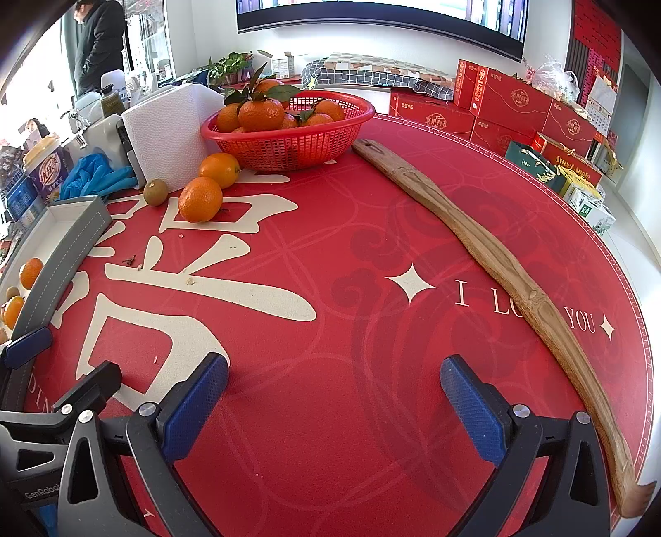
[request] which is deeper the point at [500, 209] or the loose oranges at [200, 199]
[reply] The point at [500, 209].
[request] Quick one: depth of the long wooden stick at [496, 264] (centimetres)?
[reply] ~14.0 centimetres.
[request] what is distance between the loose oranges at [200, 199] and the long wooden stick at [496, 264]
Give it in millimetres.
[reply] ~204 millimetres.
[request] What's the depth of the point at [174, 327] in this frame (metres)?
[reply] ~0.123 metres.
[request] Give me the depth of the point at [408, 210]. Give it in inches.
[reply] ~7.2 inches.
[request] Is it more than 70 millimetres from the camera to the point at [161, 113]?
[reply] Yes.
